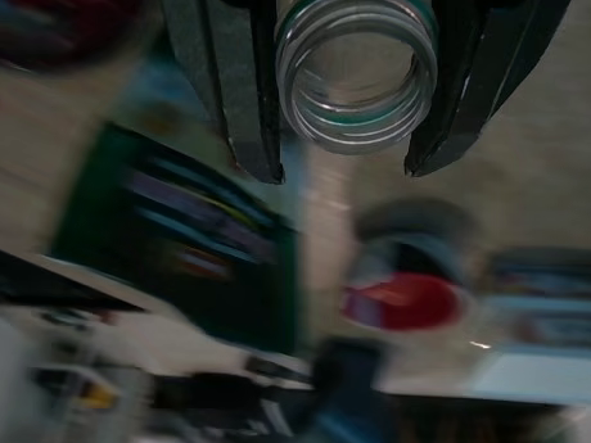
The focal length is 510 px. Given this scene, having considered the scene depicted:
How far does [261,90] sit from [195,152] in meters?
0.21

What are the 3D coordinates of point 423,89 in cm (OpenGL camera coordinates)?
(2.1, 2.2, -8.6)

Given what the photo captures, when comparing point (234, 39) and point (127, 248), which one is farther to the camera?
point (127, 248)

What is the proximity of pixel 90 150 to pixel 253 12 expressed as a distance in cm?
19.8

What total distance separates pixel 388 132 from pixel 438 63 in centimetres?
1.6

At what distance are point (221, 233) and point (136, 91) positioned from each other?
8.6 centimetres

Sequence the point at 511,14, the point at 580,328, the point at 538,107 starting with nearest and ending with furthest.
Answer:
the point at 511,14 < the point at 538,107 < the point at 580,328

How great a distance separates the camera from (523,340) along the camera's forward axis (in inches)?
18.55

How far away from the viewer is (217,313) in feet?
0.85

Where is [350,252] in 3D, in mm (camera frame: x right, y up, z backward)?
(56, -31, -528)

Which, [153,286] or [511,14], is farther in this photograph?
[153,286]

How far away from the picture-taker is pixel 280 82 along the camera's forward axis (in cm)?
8.8

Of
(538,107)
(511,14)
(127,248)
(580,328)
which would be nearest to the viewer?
(511,14)

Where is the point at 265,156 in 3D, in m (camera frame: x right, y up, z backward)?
(-0.005, 0.011, -0.090)

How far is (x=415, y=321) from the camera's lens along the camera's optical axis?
1.701ft

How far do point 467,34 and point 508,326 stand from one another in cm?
46.3

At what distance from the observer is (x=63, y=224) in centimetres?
21.6

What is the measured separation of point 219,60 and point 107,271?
0.17 m

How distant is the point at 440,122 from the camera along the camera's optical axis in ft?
0.29

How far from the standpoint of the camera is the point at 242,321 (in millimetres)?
269

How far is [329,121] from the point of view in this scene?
9.5 centimetres

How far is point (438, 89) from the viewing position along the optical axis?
3.36 inches

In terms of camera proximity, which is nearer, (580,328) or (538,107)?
(538,107)
